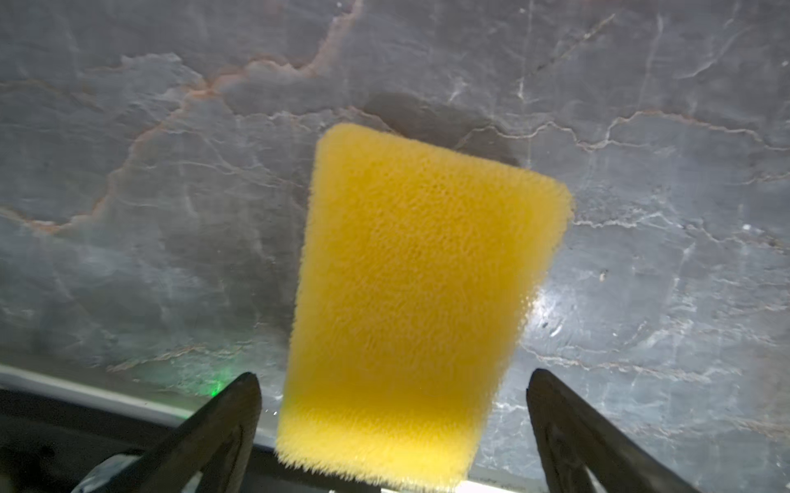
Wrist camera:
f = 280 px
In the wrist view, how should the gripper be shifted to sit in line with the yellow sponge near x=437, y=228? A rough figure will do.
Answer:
Right: 1 cm, up: 5 cm.
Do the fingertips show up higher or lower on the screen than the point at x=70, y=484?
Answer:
Higher.
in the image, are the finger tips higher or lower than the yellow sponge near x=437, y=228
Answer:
Lower.
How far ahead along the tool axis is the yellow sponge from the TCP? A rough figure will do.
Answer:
1 cm.
